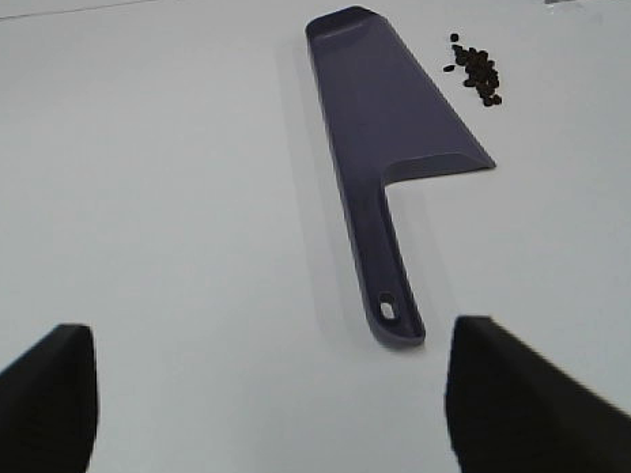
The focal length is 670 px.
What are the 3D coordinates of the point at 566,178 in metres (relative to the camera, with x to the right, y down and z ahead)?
(0.166, -0.039, 0.460)

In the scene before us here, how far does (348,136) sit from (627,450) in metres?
0.414

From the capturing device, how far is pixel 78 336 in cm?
10.7

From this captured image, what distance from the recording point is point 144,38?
566 millimetres

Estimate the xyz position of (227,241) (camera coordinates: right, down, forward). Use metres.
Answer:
(-0.057, 0.003, 0.435)

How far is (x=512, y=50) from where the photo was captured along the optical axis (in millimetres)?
539

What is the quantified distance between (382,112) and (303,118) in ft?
0.193

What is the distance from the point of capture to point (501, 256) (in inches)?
16.69

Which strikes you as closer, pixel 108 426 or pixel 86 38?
pixel 108 426

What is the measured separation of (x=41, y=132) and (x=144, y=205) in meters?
0.119

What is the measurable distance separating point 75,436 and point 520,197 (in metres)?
0.388

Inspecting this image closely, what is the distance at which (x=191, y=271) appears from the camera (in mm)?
422

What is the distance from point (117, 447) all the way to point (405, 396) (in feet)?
0.509

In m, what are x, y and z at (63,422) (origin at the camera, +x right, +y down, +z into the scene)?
(-0.038, 0.028, 0.102)

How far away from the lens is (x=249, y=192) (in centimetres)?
45.9

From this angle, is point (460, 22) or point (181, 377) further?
point (460, 22)

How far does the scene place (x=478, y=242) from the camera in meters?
0.431

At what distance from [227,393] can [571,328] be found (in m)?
0.196

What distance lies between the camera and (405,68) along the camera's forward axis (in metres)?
0.526

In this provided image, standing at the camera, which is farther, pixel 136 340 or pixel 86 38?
pixel 86 38

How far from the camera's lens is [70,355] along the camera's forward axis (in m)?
0.103
